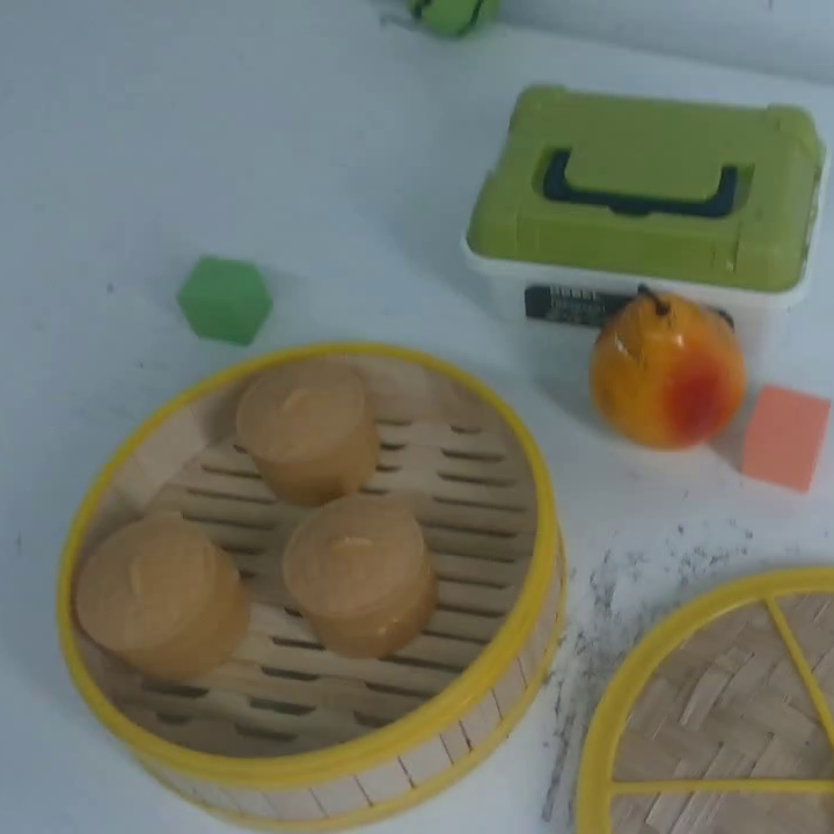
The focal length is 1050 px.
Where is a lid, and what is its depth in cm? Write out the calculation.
Pixel: (641, 187)
Endpoints: (497, 164), (815, 204)
Span in the image = sqrt((815 - 497)^2 + (204 - 164)^2) = 321 px
Actual span: about 17.8 cm
Depth = focal length * actual span / span in the image = 1050 * 17.8 / 321 = 58.2 cm
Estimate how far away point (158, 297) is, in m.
0.69
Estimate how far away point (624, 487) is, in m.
0.56
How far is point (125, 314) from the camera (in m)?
0.69
